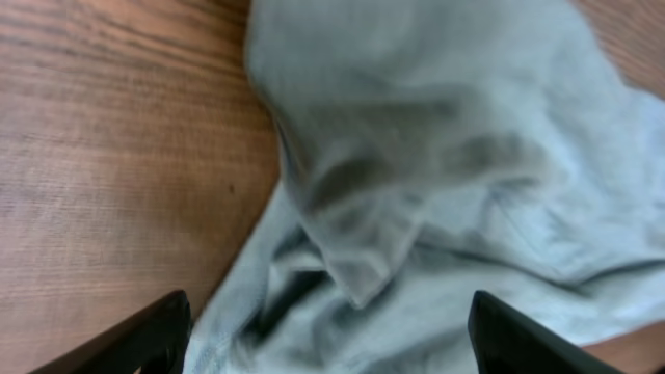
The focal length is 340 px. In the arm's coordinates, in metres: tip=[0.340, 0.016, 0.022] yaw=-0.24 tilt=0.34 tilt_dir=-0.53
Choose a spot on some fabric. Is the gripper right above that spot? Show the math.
Fabric: pixel (472, 136)
Spot straight below the gripper: (301, 236)
Gap right in the image: about 0.066 m
Gap up in the image: about 0.030 m
Image right, in the arm's axes = (cos(yaw), sin(yaw)) = (cos(-0.24), sin(-0.24)) = (0.971, -0.238)
Image up, in the arm's axes = (-sin(yaw), cos(yaw)) = (0.238, 0.971)
Move = gap right * image right + gap up * image up = 0.066 * (0.971, -0.238) + 0.030 * (0.238, 0.971) = (0.071, 0.013) m
Target = tip + move = (0.340, 0.016) + (0.071, 0.013) = (0.411, 0.029) m
Length of the move = sqrt(0.071^2 + 0.013^2) = 0.072 m
Lined up (within 0.02 m)? 0.072 >= 0.02, so no
